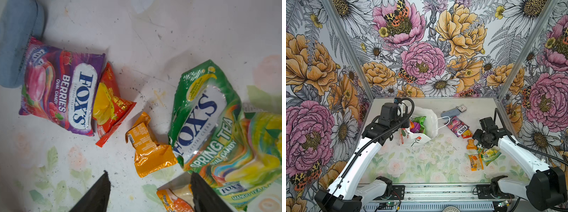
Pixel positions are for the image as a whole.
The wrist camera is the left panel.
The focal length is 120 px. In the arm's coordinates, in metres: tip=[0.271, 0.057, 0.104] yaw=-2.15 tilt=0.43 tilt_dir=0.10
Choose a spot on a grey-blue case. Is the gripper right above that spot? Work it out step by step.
Grey-blue case: pixel (11, 46)
Going straight down, the gripper lands at: (165, 137)
Error right in the image ~ -0.253 m
Error up in the image ~ 0.139 m
Image right, in the arm's axes = (cos(yaw), sin(yaw)) = (cos(-2.15), sin(-2.15)) = (-0.547, -0.837)
Image up, in the arm's axes = (-sin(yaw), cos(yaw)) = (0.837, -0.547)
Move = error right * image right + error up * image up = -0.253 * (-0.547, -0.837) + 0.139 * (0.837, -0.547) = (0.255, 0.136) m
Target = tip + move = (0.271, 0.057) + (0.255, 0.136) = (0.526, 0.193) m
Distance to move = sqrt(0.255**2 + 0.136**2) = 0.289 m
Lined up (within 0.02 m)? 0.289 >= 0.02, so no
